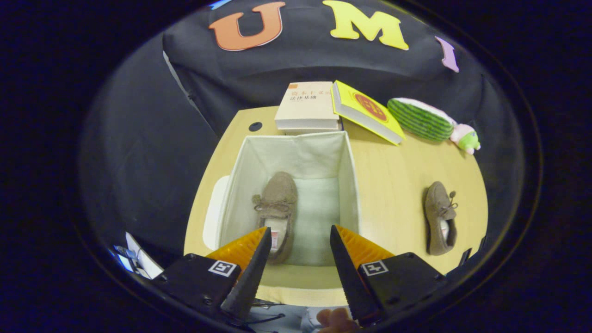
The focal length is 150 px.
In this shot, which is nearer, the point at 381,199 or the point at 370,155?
the point at 381,199

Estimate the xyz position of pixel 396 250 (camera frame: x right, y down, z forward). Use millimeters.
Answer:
(221, 217, 235)

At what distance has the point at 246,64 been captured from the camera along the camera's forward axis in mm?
454

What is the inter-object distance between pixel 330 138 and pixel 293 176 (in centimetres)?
16.3

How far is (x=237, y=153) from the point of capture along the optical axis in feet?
1.62

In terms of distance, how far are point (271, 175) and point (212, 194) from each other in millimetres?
221

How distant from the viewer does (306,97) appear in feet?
1.34

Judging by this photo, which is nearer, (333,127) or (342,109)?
(342,109)

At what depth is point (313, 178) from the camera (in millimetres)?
373

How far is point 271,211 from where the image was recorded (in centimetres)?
30.3

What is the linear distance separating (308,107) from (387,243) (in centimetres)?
43.5

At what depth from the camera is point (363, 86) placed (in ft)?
1.67

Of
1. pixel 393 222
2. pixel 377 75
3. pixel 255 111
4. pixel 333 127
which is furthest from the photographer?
pixel 255 111

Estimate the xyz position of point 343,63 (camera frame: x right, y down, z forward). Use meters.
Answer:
(0.172, -0.480, 0.425)

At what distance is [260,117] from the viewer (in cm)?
59.8

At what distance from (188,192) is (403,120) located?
1.09 meters

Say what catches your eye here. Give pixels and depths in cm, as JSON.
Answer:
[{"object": "green striped watermelon plush", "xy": [421, 119], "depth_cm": 33.8}, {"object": "open white fabric storage box", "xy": [240, 166], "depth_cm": 23.9}, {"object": "wooden table", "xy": [392, 185], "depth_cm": 33.4}]

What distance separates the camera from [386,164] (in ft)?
1.22
